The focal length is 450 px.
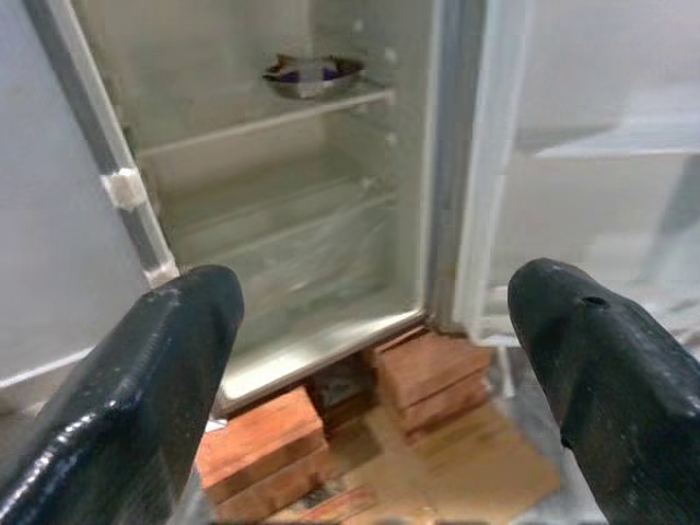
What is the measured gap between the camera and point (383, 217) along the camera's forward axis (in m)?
0.83

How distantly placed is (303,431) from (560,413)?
0.73 m

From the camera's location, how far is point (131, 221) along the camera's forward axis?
50.2 cm

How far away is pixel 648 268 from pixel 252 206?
702mm

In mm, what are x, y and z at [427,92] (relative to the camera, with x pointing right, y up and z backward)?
(105, 234, -620)

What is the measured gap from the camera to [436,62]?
0.58 m

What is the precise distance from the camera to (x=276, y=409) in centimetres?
78.4

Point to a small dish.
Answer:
(312, 74)

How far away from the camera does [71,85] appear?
409mm

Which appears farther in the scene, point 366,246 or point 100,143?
point 366,246

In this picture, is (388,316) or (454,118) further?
(388,316)

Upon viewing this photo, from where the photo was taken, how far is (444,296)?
2.687 feet

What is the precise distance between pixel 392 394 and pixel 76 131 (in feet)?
2.22

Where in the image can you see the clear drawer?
(296, 257)

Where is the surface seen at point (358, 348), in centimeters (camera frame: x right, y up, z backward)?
(1.3, -16.4, -84.9)

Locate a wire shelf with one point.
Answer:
(264, 121)

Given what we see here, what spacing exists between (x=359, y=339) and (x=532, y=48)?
21.64 inches

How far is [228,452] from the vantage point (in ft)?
2.40

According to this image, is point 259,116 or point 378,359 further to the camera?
point 378,359

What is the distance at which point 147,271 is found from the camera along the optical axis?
0.54m
